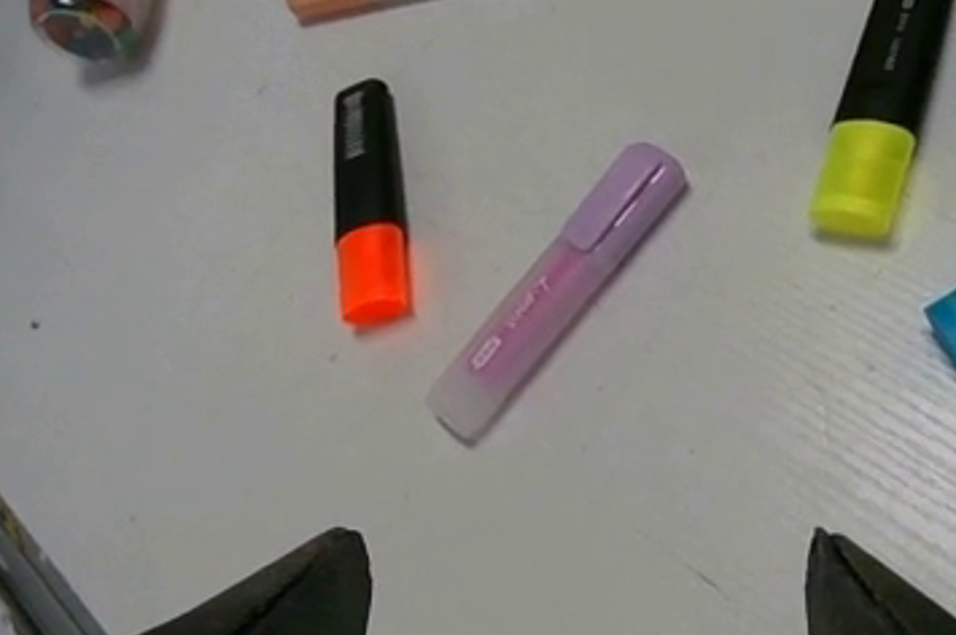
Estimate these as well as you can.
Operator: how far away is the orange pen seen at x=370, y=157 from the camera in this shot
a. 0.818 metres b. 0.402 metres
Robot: b
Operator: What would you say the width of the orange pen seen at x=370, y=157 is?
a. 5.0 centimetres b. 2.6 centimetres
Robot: b
